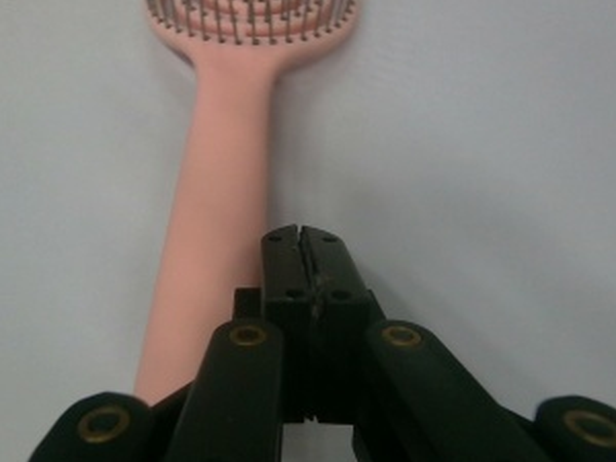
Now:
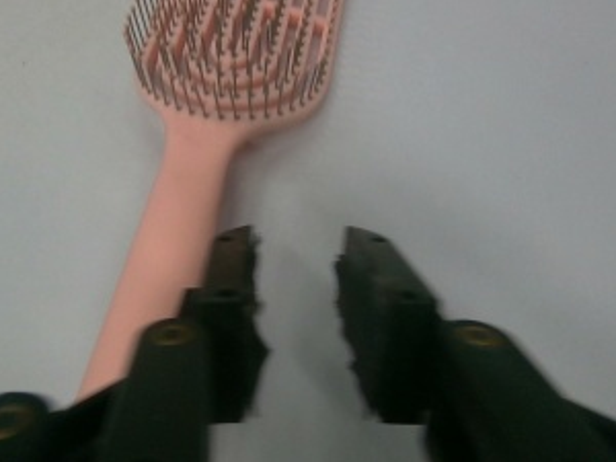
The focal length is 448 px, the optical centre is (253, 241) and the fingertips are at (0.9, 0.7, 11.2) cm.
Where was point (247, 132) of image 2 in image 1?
[286, 56]
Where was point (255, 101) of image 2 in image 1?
[288, 25]
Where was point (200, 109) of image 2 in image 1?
[230, 38]
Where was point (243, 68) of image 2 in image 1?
out of view
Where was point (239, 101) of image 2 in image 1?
[271, 26]
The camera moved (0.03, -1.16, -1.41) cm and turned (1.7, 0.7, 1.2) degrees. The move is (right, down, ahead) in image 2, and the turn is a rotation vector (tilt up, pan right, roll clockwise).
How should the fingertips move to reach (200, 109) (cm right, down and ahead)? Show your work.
In image 1: (230, 38)
Lens distortion: small
With the camera's turn undone = (230, 38) rotated by (-1.7, -0.7, -1.2) degrees = (221, 54)
Disparity in y = 54 - 109 = -55 px
Pixels from centre = 54 - 241 = -187 px
Depth = (focal length * move down - pixels from centre * move ahead) / disparity = (448 * (-1.16) - (-187) * (-1.41)) / (-55) = (-519.68 - 263.67) / (-55) = -783.35 / (-55) = 14.2 cm
Right of the camera = (x - centre x) * depth / focal length = (200 - 253) * 14.2 / 448 = -1.7 cm
Down from the camera = (y - centre y) * depth / focal length = (109 - 241) * 14.2 / 448 = -4.2 cm
From the fingertips = (right, down, depth) - fingertips = (-1.7, -4.2, 14.2) - (0.9, 0.7, 11.2) = (-2.6, -4.9, 3.0) cm
Between the fingers? no
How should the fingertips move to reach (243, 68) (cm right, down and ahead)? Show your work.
In image 1: out of view, so can't triangulate
Depth by eye ~ 15.3 cm
Right of the camera = (x - centre x) * depth / focal length = (243 - 253) * 15.3 / 448 = -0.3 cm
Down from the camera = (y - centre y) * depth / focal length = (68 - 241) * 15.3 / 448 = -5.9 cm
From the fingertips = (right, down, depth) - fingertips = (-0.3, -5.9, 15.3) - (0.9, 0.7, 11.2) = (-1.2, -6.6, 4.1) cm
Between the fingers? no
